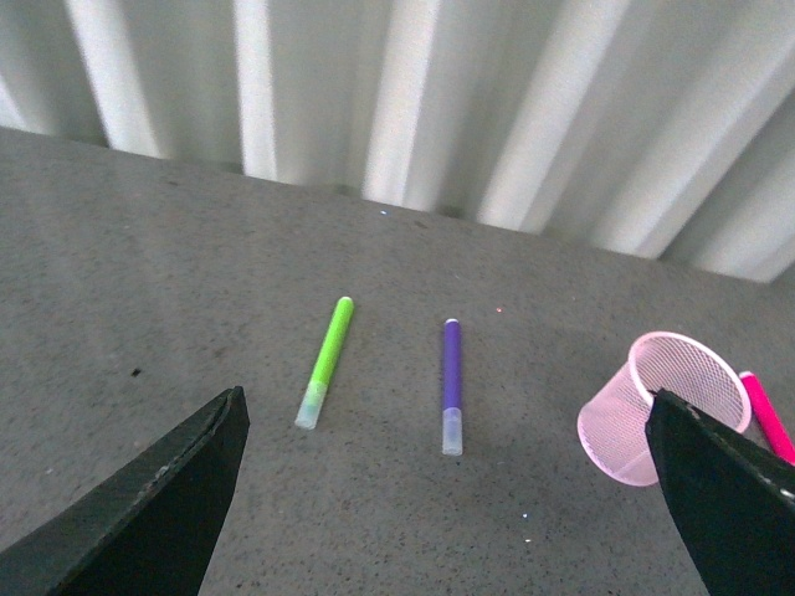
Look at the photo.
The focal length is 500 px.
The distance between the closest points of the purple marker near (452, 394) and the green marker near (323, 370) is 8.5 cm.
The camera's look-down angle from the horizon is 45 degrees.
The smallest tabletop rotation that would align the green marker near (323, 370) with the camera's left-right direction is 79 degrees.
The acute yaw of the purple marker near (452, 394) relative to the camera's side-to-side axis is 86 degrees.
